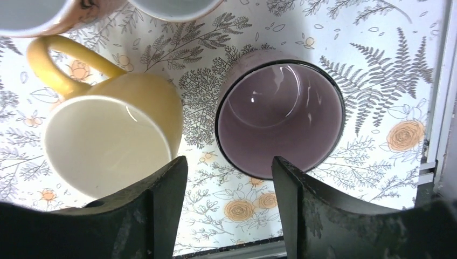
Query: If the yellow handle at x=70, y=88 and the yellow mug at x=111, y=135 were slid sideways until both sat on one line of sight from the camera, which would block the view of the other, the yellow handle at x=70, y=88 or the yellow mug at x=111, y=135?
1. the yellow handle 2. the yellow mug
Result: 1.
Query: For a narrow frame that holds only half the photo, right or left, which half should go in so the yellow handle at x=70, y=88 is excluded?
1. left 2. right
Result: 2.
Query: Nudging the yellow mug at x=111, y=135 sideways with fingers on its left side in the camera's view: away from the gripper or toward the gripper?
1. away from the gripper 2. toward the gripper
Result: 2.
